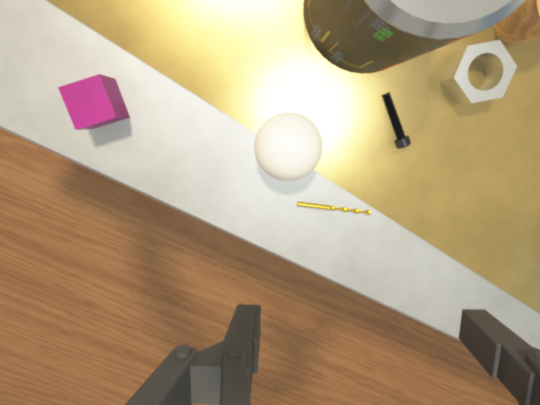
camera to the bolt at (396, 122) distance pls It's about 235 mm away.
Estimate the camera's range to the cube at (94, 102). Maybe 212 mm.
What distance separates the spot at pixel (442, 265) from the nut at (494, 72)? I'd say 127 mm.
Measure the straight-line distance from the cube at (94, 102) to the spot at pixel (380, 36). About 154 mm apart.
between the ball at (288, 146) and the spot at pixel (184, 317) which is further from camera The more distant is the spot at pixel (184, 317).
